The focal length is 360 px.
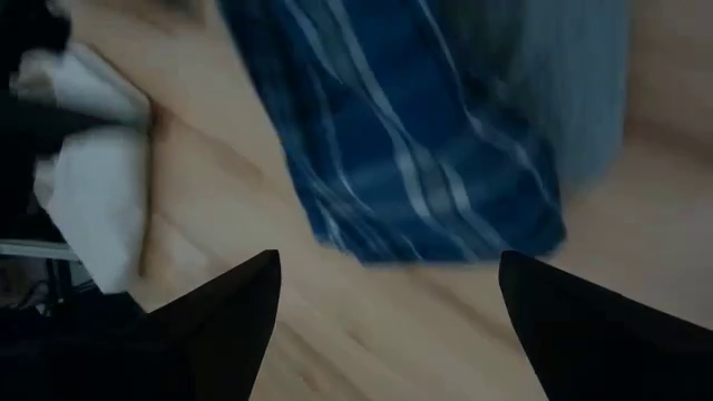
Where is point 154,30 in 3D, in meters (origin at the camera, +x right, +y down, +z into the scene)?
(-0.211, -0.178, 0.370)

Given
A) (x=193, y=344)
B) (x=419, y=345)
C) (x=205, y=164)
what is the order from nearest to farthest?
(x=193, y=344)
(x=419, y=345)
(x=205, y=164)

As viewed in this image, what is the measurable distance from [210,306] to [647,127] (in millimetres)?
203

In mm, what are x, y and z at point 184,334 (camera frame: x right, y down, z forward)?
(-29, 22, 59)

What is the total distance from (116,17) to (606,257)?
519mm

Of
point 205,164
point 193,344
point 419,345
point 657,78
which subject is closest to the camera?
point 193,344

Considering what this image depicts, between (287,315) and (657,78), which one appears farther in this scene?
(287,315)

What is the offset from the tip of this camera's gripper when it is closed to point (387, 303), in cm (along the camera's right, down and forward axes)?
(1.1, 5.9, 16.9)

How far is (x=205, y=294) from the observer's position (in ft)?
0.25

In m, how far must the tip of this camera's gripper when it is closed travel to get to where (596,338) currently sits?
0.05

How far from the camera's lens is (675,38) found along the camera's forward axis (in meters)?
0.16

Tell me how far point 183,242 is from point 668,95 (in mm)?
454

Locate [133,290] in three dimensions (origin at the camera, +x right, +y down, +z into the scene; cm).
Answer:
(-35.0, 13.6, 55.6)

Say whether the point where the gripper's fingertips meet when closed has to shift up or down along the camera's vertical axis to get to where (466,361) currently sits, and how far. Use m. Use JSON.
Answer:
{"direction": "down", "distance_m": 0.092}

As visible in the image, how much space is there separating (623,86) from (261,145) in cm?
25.8

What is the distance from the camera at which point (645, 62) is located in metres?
0.17

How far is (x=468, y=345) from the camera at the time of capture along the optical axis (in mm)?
248

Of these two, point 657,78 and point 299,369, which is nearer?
point 657,78

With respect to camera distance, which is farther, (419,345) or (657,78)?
(419,345)

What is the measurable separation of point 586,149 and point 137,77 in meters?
0.45

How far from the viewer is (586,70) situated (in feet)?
0.57

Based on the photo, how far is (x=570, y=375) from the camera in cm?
7.6

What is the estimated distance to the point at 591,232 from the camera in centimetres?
19.3

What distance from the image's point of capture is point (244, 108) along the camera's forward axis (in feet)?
1.05

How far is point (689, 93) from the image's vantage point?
16.0cm

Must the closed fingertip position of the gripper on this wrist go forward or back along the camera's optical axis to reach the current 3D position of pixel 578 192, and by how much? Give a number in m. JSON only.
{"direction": "forward", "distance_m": 0.083}

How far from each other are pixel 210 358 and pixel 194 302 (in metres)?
0.01
